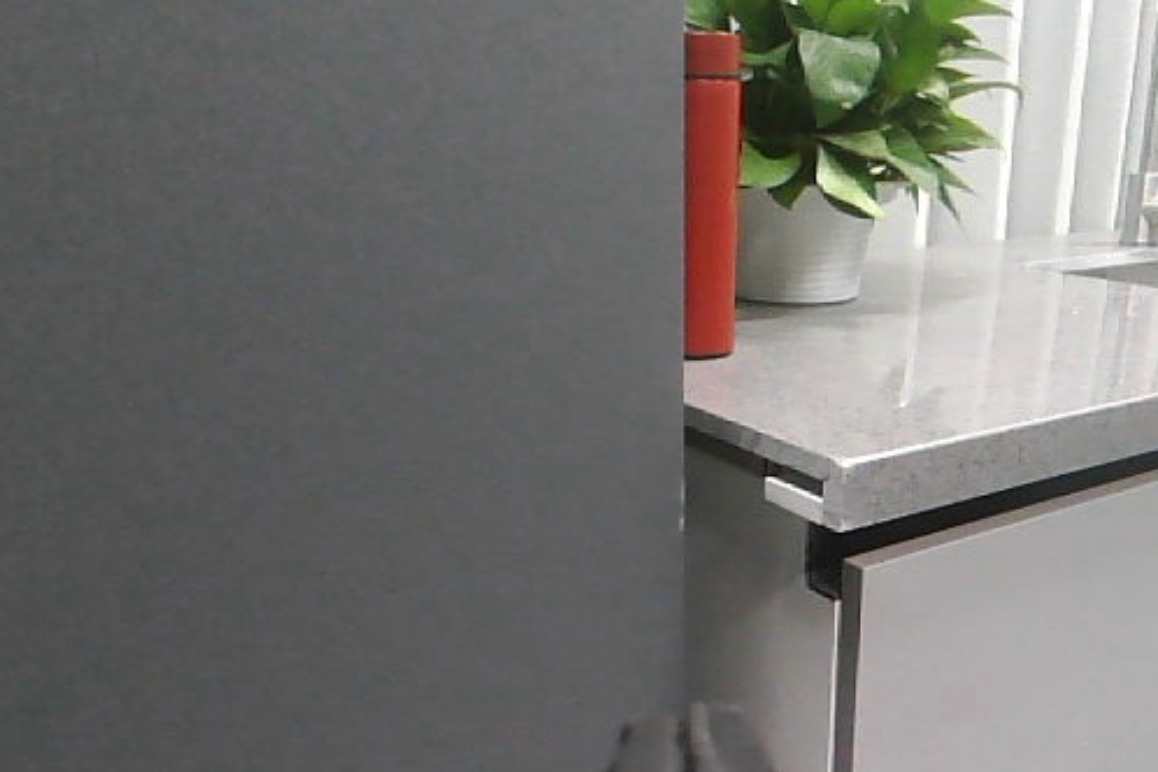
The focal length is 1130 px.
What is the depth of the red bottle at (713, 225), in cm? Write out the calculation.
Actual size ≈ 23.5 cm
Opposite edges: (713, 31), (713, 356)
Size in pixels = 356 − 31 = 325 px
Depth = focal length × actual size ÷ size in pixels = 1130 × 23.5 ÷ 325 = 81.7 cm
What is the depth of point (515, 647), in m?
0.466
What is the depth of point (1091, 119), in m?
1.699
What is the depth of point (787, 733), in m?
0.745
